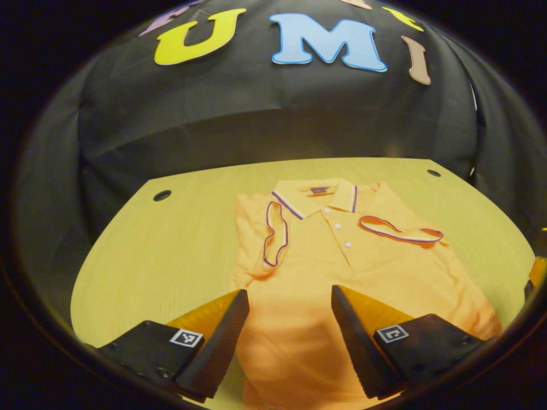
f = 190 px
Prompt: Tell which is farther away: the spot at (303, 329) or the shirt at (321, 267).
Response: shirt at (321, 267)

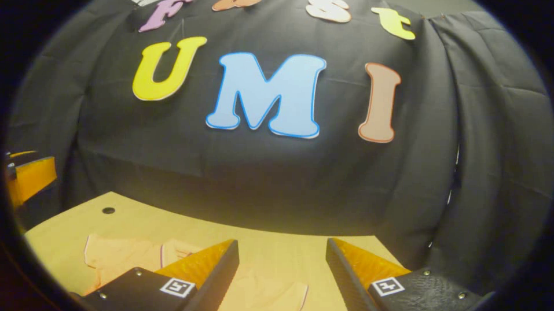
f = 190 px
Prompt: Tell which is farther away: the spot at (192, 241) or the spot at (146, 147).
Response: spot at (146, 147)

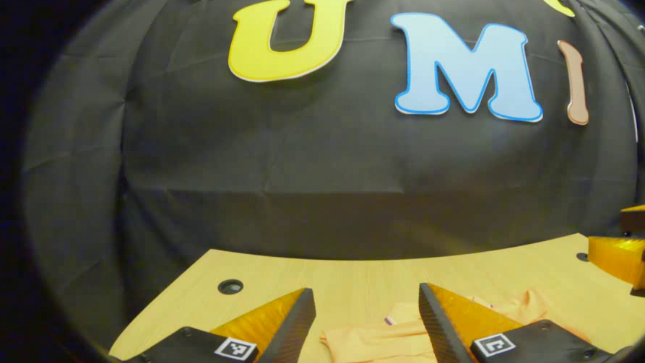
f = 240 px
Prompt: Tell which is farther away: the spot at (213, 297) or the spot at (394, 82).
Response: spot at (394, 82)

